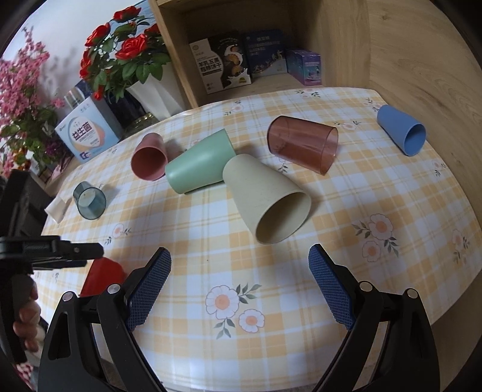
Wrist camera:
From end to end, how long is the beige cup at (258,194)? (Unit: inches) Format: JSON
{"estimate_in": 5}
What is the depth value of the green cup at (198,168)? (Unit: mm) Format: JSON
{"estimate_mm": 250}
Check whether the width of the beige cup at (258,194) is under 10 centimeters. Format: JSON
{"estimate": true}
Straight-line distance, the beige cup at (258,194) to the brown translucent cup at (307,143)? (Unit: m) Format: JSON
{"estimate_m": 0.11}
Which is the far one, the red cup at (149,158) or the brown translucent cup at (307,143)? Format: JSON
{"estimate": "red cup"}
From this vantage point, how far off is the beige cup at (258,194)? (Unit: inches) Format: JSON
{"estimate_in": 7}
